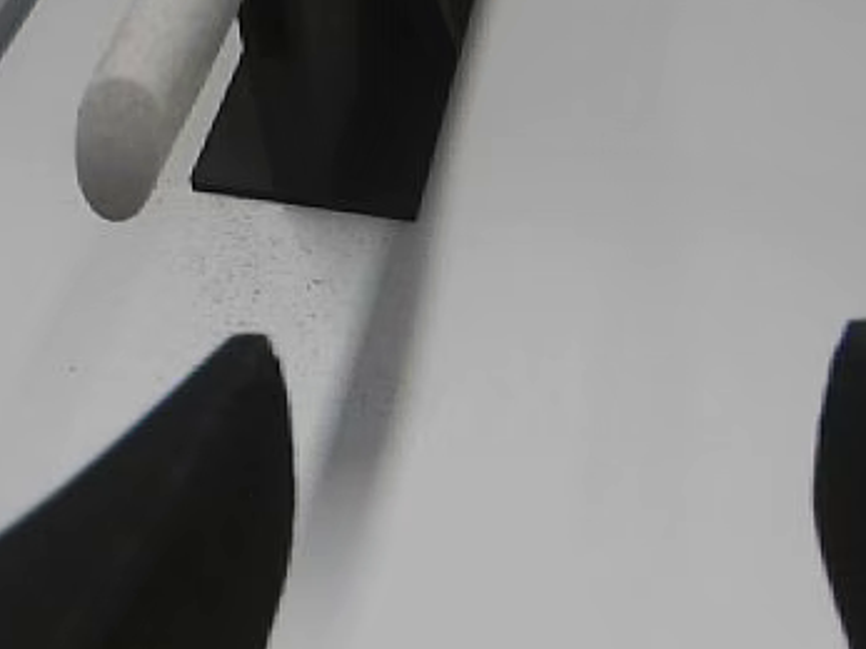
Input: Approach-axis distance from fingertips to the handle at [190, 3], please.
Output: Approximately 16.6 cm.
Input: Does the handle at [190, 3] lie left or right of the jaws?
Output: Left.
